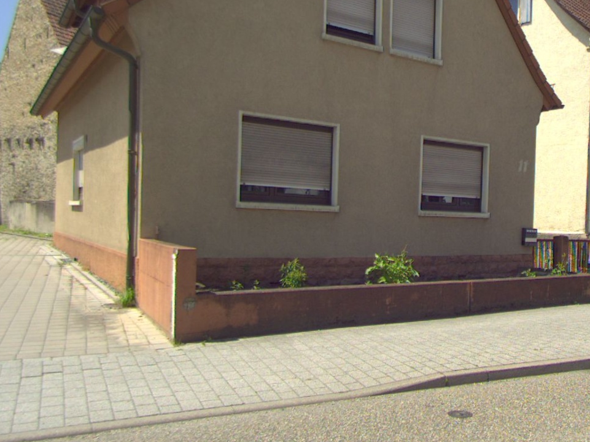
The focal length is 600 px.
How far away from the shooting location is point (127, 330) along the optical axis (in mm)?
7325

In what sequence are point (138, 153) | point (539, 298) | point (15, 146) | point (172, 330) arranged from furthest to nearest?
1. point (15, 146)
2. point (539, 298)
3. point (138, 153)
4. point (172, 330)

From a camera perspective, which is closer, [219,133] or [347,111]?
[219,133]

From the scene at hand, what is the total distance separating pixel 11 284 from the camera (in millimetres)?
10455

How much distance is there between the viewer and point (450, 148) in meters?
11.7

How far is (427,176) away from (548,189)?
953 centimetres

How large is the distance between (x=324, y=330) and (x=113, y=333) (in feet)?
7.68

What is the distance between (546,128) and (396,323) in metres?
14.1

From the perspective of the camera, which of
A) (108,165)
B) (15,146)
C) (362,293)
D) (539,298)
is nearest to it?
(362,293)

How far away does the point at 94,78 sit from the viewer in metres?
12.2

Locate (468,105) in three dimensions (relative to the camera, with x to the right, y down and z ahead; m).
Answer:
(3.44, -2.24, 11.69)

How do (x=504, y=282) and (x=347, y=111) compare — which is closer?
(x=504, y=282)

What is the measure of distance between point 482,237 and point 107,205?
276 inches

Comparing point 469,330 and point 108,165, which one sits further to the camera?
point 108,165

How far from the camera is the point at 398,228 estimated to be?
11065 millimetres

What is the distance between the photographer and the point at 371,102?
10.7 meters

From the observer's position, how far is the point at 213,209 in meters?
9.61

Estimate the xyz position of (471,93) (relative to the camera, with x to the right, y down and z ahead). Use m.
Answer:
(3.53, -2.47, 11.75)

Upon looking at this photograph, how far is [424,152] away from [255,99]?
355cm

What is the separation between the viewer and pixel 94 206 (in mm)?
12095

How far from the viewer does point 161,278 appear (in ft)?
24.1

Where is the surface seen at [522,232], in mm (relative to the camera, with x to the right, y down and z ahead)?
(4836, 218, 12285)

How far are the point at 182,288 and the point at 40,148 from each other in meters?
19.1
